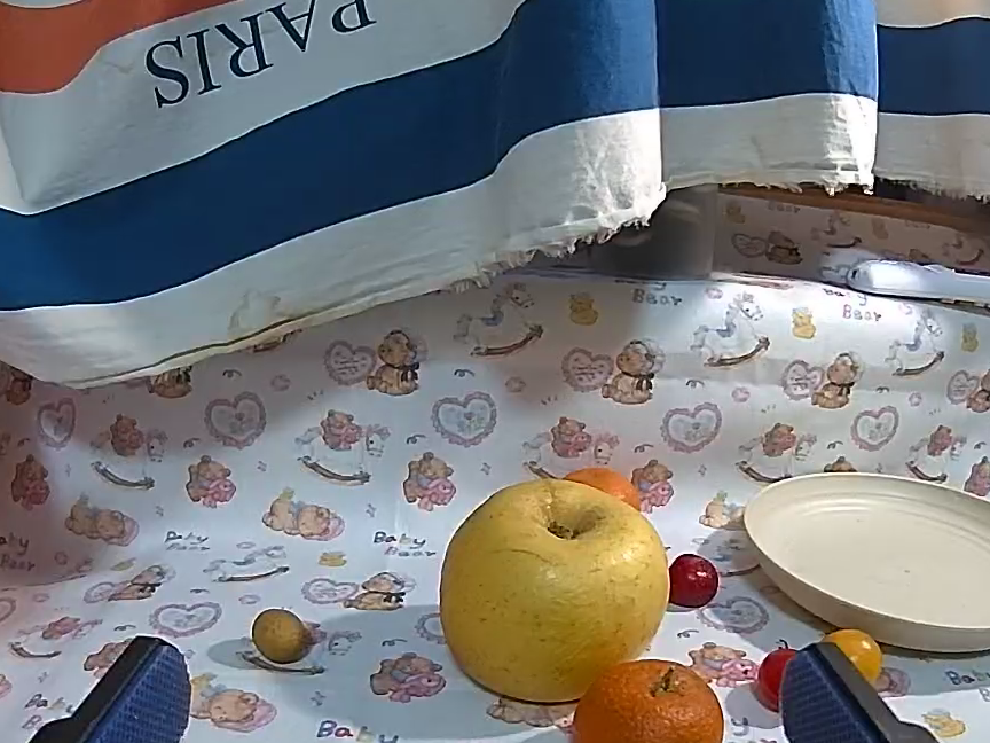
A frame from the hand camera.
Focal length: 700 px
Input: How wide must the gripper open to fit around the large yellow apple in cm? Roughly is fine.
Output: The large yellow apple is approximately 8 cm in width.
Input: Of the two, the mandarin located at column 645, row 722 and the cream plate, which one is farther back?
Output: Of the mandarin located at column 645, row 722 and the cream plate, the one sitting further away is the cream plate.
